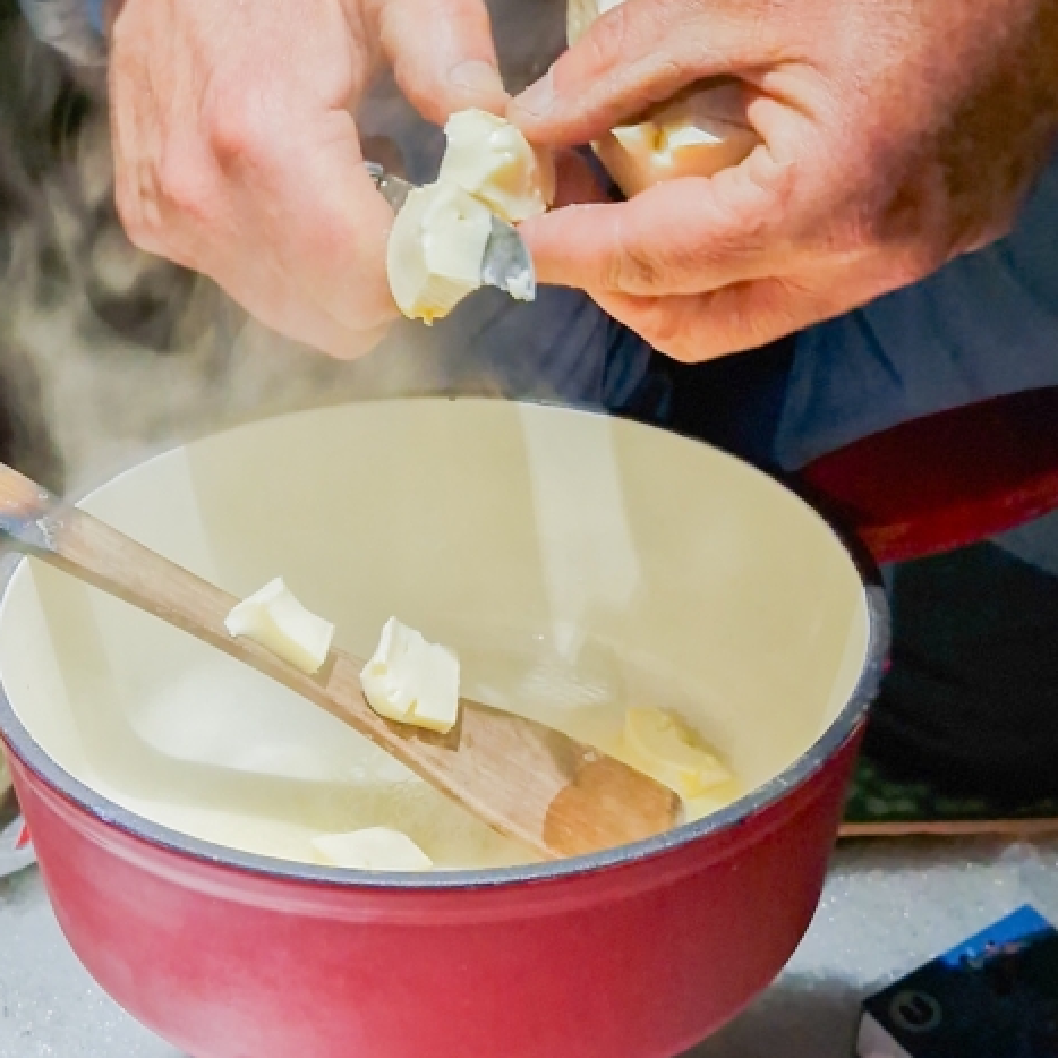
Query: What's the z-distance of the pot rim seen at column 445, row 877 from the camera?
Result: It's about 0.61 m away.
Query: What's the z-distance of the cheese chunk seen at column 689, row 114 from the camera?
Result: It's about 0.68 m away.
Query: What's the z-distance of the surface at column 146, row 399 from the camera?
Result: It's about 1.01 m away.
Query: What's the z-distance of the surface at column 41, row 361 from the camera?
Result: It's about 1.05 m away.
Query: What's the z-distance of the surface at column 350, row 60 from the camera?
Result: It's about 0.75 m away.
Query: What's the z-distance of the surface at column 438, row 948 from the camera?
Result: It's about 0.63 m away.
